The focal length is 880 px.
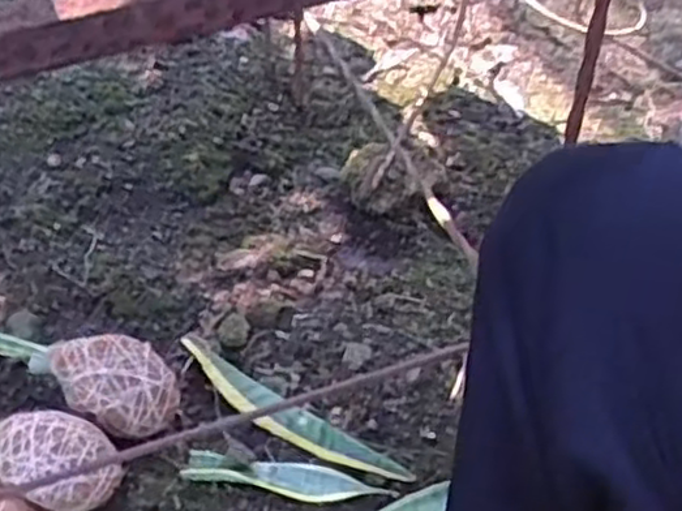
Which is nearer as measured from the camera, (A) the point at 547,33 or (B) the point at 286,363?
(B) the point at 286,363

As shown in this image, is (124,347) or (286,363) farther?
(286,363)

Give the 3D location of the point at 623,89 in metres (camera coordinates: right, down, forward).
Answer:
(0.363, -0.213, 1.140)

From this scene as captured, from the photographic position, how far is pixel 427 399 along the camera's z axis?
2.661 ft

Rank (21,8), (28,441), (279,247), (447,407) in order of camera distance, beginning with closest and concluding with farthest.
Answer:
(21,8) < (28,441) < (447,407) < (279,247)

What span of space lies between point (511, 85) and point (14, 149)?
0.628 metres

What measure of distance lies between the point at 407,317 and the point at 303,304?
106mm

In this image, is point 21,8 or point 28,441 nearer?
point 21,8

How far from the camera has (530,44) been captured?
121.9 cm

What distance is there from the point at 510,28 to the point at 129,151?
560mm

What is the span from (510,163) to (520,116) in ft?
0.341

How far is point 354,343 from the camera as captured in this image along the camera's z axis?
33.14 inches

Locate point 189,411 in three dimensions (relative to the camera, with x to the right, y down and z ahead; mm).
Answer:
(-140, 144, 805)

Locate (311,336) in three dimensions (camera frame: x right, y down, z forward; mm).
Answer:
(-29, 79, 853)

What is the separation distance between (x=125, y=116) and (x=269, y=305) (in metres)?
0.350

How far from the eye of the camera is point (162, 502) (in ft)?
2.388

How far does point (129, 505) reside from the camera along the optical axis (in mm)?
720

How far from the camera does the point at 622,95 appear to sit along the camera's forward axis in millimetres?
1132

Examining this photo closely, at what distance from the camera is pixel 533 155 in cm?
105.7

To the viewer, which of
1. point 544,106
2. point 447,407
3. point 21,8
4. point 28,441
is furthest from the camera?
point 544,106

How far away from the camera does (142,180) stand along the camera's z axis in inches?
39.01

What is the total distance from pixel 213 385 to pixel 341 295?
172 mm

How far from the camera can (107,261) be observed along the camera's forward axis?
91.3 cm
